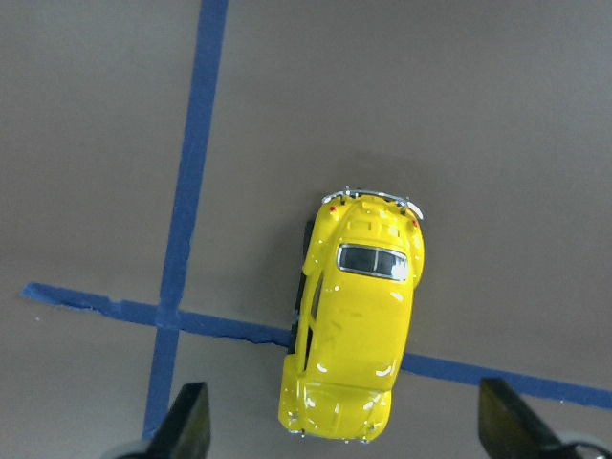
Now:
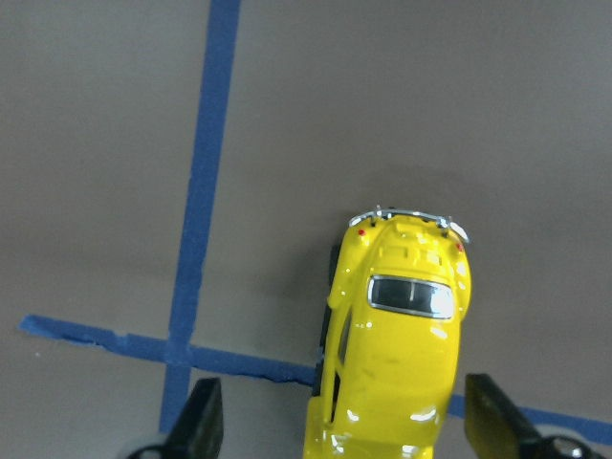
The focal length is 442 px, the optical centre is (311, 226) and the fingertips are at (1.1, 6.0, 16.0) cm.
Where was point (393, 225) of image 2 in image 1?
[360, 203]
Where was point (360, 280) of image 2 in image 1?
[331, 249]
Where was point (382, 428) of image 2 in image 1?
[348, 374]
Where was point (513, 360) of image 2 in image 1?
[460, 322]
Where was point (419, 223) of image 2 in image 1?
[381, 202]
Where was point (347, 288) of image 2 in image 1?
[319, 256]
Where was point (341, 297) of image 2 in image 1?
[314, 265]
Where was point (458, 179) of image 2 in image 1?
[415, 166]
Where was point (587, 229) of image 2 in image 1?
[522, 210]
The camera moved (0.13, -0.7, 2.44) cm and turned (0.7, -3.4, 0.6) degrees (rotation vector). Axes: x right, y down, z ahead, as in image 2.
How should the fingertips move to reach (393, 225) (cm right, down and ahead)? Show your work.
Match in image 1: (360, 203)
Lens distortion: small
Corrected for the turn = (360, 203) rotated by (-0.7, 3.4, -0.6) degrees = (387, 208)
Disparity in y = 208 - 225 = -17 px
Pixels from centre = 208 - 226 = -18 px
Depth = (focal length * move down - pixels from centre * move ahead) / disparity = (442 * (-0.7) - (-18) * 2.44) / (-17) = (-309.4 - (-43.92)) / (-17) = -265.48 / (-17) = 15.6 cm
Right of the camera = (x - centre x) * depth / focal length = (393 - 311) * 15.6 / 442 = 2.9 cm
Down from the camera = (y - centre y) * depth / focal length = (225 - 226) * 15.6 / 442 = 0.0 cm
From the fingertips = (right, down, depth) - fingertips = (2.9, 0.0, 15.6) - (1.1, 6.0, 16.0) = (1.8, -6.0, -0.4) cm
Would the fingertips close on that exact spot? no
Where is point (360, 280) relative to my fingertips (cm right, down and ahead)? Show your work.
Match in image 1: (331, 249)
Lens distortion: small
Corrected for the turn = (331, 249) rotated by (-0.7, 3.4, -0.6) degrees = (358, 254)
Disparity in y = 254 - 280 = -26 px
Pixels from centre = 254 - 226 = 28 px
Depth = (focal length * move down - pixels from centre * move ahead) / disparity = (442 * (-0.7) - 28 * 2.44) / (-26) = (-309.4 - 68.32) / (-26) = -377.72 / (-26) = 14.5 cm
Right of the camera = (x - centre x) * depth / focal length = (360 - 311) * 14.5 / 442 = 1.6 cm
Down from the camera = (y - centre y) * depth / focal length = (280 - 226) * 14.5 / 442 = 1.8 cm
From the fingertips = (right, down, depth) - fingertips = (1.6, 1.8, 14.5) - (1.1, 6.0, 16.0) = (0.5, -4.2, -1.5) cm
Would the fingertips close on that exact spot? no
